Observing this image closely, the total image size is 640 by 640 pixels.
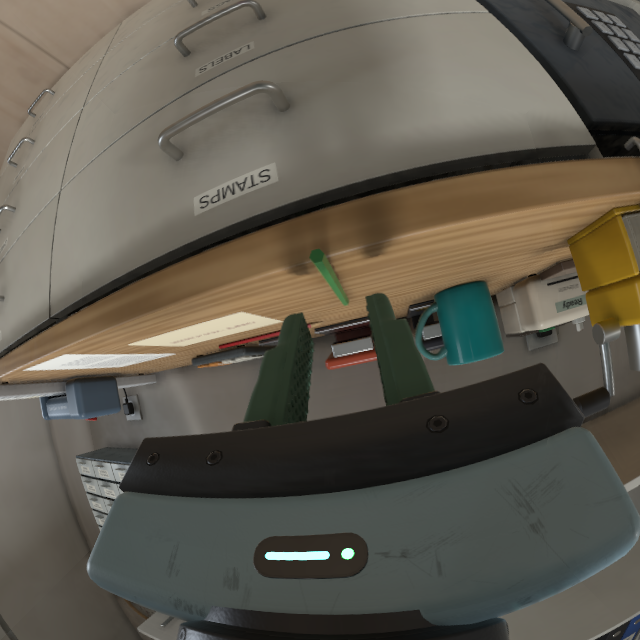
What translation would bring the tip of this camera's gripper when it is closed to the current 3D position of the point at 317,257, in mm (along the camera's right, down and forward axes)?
(-11, -30, -9)

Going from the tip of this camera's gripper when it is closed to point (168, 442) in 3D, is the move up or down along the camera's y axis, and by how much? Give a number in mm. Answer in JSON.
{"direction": "down", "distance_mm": 33}

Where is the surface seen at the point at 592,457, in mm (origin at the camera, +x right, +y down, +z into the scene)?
(47, 24, 33)

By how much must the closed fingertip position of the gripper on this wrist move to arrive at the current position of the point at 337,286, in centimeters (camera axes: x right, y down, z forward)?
(0.2, -2.3, 5.1)

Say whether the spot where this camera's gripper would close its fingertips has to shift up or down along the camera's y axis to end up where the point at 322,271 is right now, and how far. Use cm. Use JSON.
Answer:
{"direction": "up", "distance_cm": 2.6}

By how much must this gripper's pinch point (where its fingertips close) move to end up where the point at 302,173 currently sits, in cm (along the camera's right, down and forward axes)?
(-2.1, -9.8, 3.3)

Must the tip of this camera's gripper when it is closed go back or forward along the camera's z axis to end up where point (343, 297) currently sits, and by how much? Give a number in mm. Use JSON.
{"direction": "forward", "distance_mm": 93}

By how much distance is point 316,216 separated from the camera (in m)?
0.16

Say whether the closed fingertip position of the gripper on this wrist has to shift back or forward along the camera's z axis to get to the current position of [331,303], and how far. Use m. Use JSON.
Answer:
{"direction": "forward", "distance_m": 0.147}

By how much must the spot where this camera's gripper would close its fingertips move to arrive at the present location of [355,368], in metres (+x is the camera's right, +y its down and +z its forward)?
(0.070, 0.108, 0.520)

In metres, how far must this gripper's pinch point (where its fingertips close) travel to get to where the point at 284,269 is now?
0.04

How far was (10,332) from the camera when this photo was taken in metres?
0.30

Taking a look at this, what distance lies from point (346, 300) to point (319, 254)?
12.8cm

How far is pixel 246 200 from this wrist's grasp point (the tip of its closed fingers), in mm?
111

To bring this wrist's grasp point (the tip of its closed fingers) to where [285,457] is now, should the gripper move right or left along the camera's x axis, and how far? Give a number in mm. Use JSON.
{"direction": "left", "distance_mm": 17}

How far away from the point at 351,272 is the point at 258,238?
2.57 inches

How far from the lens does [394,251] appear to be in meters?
0.17

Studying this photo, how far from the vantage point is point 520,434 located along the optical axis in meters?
0.04

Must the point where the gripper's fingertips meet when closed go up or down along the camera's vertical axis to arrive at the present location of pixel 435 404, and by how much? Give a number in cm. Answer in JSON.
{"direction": "down", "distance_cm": 1.8}
